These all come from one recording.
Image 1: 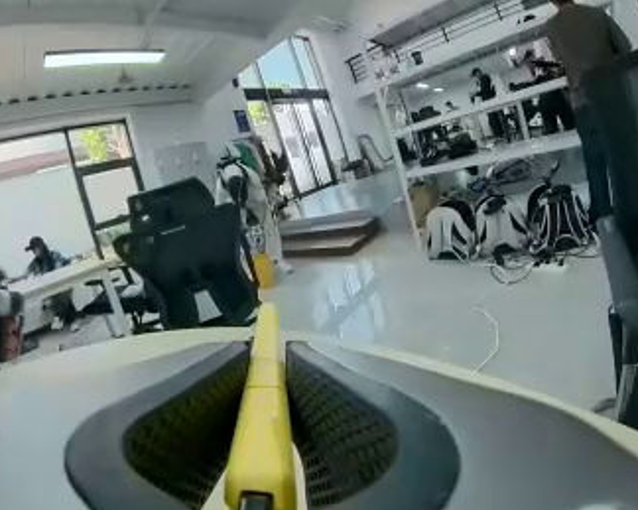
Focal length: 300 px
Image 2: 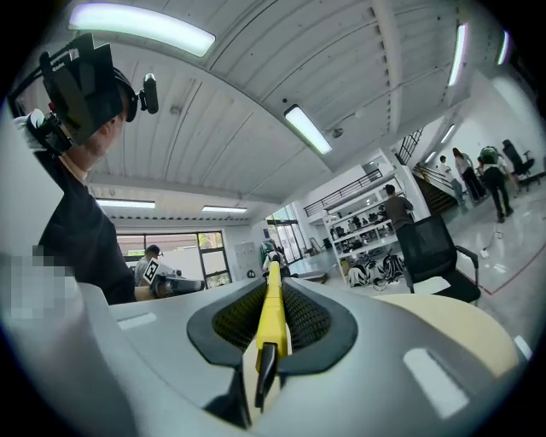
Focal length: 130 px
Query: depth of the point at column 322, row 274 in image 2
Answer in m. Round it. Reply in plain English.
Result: 3.4 meters or so.
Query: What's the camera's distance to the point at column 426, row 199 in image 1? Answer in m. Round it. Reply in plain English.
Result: It's about 2.4 meters away.
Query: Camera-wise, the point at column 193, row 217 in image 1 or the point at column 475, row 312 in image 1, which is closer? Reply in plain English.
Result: The point at column 193, row 217 in image 1, it seems.
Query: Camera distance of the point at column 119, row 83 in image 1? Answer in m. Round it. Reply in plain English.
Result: Approximately 3.1 meters.
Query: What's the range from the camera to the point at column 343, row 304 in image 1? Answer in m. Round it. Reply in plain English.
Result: Close to 2.1 meters.
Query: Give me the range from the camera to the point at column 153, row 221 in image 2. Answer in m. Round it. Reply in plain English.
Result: Depth: 2.9 meters.
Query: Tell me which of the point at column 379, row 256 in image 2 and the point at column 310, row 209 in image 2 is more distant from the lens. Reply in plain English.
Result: Probably the point at column 310, row 209 in image 2.
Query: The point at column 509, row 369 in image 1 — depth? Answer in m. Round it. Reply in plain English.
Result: Maybe 1.1 meters.
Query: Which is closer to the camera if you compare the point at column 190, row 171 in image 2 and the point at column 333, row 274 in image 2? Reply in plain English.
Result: The point at column 190, row 171 in image 2, it seems.
